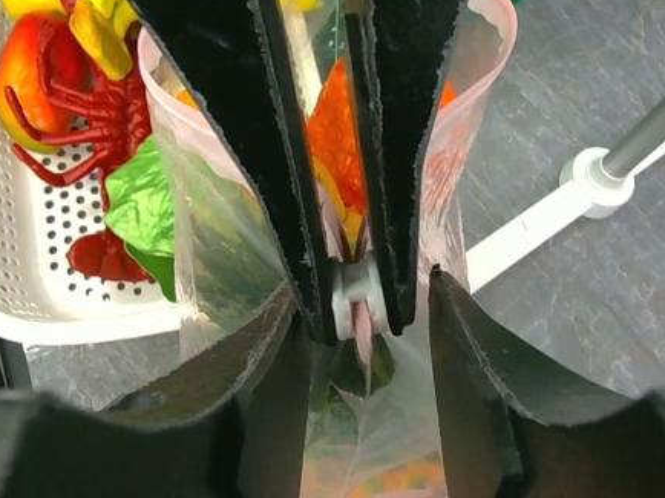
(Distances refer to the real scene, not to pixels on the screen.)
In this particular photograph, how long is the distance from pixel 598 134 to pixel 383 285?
1.647 ft

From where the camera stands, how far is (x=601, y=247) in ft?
1.64

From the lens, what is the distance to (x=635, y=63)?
22.34 inches

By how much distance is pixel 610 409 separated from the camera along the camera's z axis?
68mm

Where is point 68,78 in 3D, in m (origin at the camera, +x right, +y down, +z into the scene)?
(-0.189, -0.122, 0.435)

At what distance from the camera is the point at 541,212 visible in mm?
480

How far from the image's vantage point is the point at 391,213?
0.318 ft

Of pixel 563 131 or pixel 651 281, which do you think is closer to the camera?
pixel 651 281

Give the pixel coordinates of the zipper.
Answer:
[500,2]

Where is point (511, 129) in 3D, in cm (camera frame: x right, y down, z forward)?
(16.2, -10.8, 52.6)

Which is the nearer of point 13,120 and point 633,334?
point 13,120

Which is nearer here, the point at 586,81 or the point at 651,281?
the point at 651,281

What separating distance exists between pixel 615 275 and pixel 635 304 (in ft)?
0.09

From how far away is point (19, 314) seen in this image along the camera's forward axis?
0.36m

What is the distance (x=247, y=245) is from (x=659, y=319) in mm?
444

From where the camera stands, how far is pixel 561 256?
49.3 cm

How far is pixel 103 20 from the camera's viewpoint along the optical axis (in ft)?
1.32

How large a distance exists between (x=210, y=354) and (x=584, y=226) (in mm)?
473
